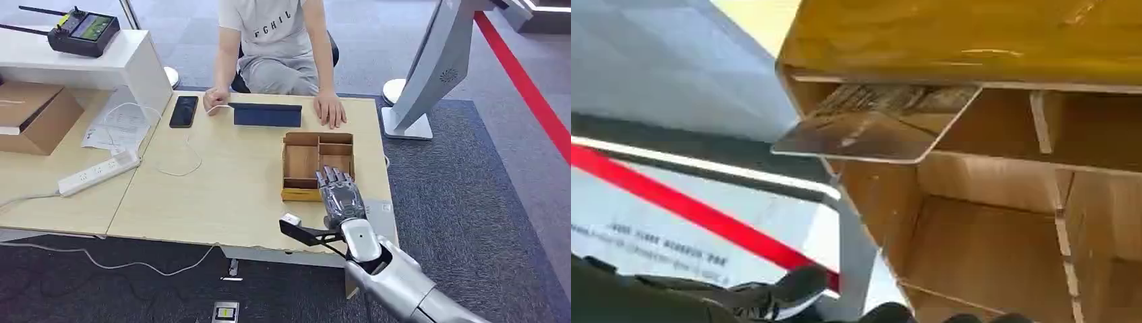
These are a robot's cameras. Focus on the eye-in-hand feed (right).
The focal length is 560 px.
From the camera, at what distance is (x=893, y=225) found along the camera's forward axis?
282 mm

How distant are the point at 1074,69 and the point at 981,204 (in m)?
0.15

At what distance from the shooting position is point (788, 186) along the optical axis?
3552mm

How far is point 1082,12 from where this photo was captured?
0.15 metres

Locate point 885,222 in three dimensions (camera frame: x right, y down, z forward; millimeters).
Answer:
(15, 30, 276)

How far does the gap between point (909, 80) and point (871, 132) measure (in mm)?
29

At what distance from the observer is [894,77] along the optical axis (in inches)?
7.31

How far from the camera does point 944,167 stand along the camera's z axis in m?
0.28

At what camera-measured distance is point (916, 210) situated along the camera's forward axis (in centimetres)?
29.9

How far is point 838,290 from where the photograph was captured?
4.294 feet

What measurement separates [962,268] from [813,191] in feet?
10.56

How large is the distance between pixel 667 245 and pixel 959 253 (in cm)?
369.1

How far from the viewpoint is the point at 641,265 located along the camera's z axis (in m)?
3.74

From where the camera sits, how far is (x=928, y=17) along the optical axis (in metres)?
0.18

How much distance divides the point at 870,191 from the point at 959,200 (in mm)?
55

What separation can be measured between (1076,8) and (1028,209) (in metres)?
0.14

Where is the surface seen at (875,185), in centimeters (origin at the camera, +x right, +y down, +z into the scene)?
(0.9, 1.1, 26.9)

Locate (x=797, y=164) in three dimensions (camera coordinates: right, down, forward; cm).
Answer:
(-36.6, 2.0, 358.7)
